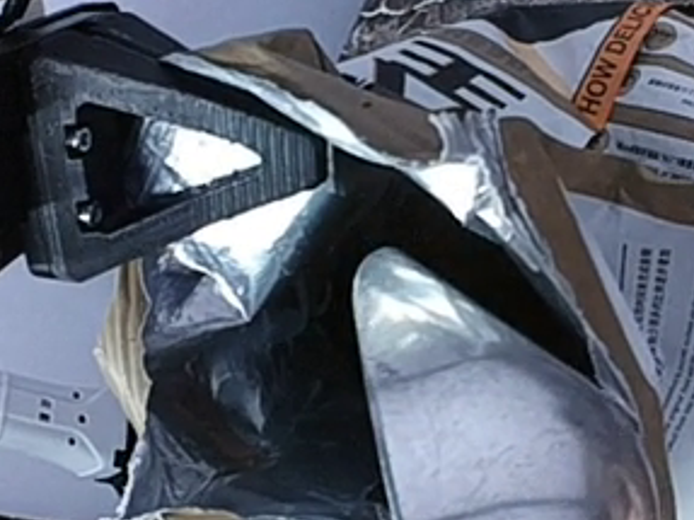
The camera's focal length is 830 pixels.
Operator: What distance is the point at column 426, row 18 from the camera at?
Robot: It's 673 mm away.
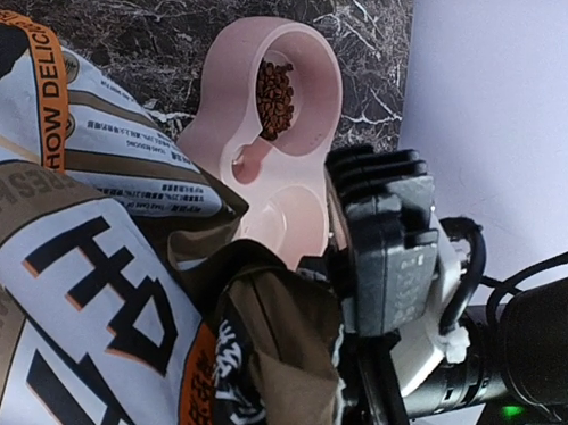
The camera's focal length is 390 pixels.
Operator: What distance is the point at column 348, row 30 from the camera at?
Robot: It's 477 mm away.
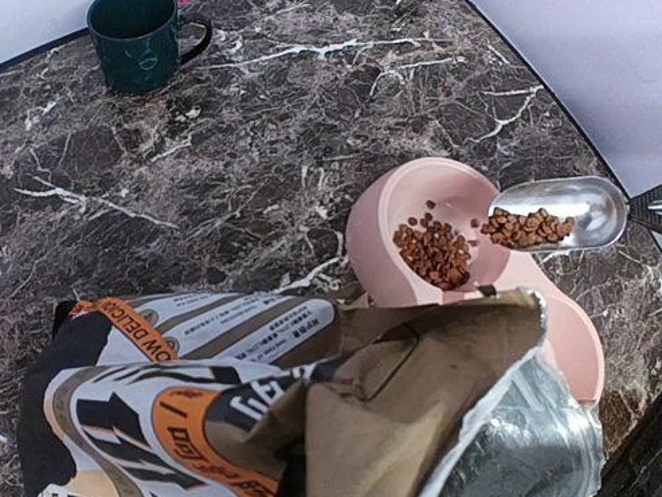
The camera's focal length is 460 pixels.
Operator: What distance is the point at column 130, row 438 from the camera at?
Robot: It's 116 mm away.
